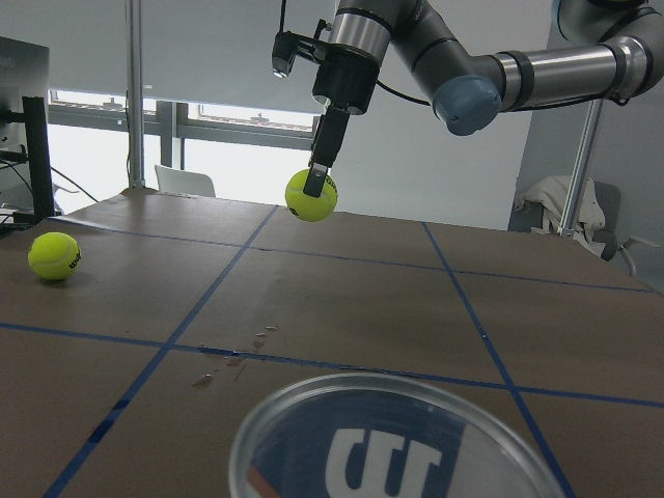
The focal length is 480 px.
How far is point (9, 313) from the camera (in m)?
0.59
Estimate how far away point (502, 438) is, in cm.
46.2
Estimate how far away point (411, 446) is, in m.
0.44
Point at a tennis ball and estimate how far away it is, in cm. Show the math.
Location: (54, 254)
Edge pixels: (54, 232), (54, 279)
Apparent size = 279 − 232 = 47 px
Real size ≈ 6.7 cm
Distance from the camera = focal length × real size / apparent size = 480 × 6.7 / 47 = 68.4 cm
